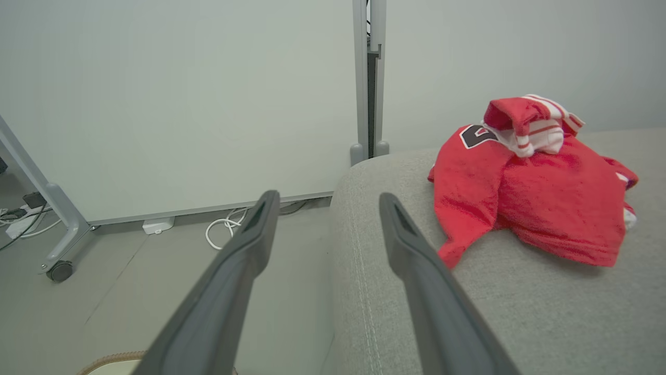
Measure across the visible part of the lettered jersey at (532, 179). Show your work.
Physical size ≈ 14.6 cm
Endpoints: (532, 95), (533, 245)
Apparent size = √((533 - 532)² + (245 - 95)²) = 150 px
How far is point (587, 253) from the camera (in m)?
0.203
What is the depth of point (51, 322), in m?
0.621
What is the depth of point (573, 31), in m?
0.593
